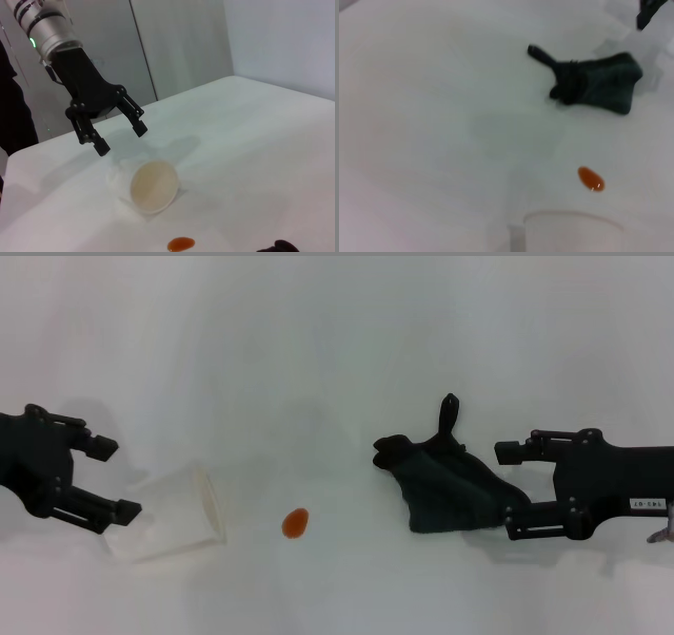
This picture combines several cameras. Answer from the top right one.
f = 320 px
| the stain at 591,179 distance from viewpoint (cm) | 32.3 |
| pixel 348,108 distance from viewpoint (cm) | 34.5 |
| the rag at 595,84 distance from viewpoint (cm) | 37.1 |
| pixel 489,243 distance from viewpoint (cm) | 27.1 |
